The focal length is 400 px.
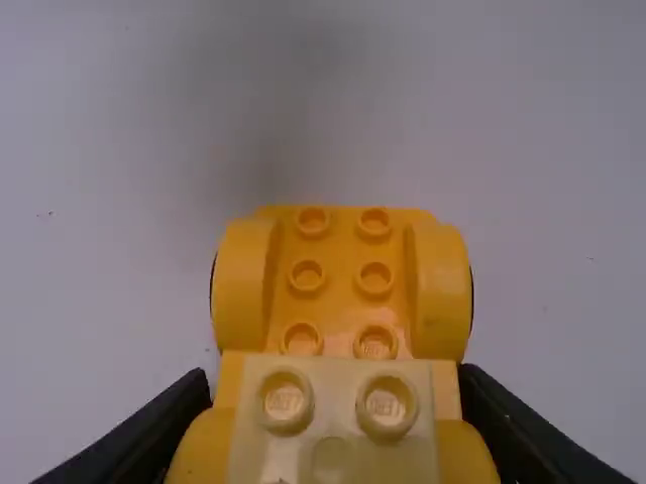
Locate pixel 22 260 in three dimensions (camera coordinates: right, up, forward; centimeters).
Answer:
(-9.7, -0.5, 12.3)

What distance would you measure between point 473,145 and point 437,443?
0.113 metres

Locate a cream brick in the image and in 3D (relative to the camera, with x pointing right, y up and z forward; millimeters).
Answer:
(328, 457), at (-1, -35, 64)

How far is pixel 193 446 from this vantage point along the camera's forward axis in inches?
2.50

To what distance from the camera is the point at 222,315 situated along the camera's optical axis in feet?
0.257

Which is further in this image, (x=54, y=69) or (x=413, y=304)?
(x=54, y=69)

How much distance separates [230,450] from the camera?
0.064 metres

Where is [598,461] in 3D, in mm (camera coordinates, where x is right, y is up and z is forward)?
(39, -31, 57)

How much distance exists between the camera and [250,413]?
6.7 centimetres

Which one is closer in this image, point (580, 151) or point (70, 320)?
point (70, 320)

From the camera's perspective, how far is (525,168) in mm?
140

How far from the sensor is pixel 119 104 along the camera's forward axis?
16.1cm

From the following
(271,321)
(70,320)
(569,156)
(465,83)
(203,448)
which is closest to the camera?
(203,448)

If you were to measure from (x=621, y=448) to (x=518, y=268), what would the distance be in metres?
0.050

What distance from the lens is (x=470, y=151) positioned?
0.145m

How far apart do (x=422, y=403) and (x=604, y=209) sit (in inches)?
4.15

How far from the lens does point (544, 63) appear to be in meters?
0.172

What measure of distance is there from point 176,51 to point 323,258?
0.472ft
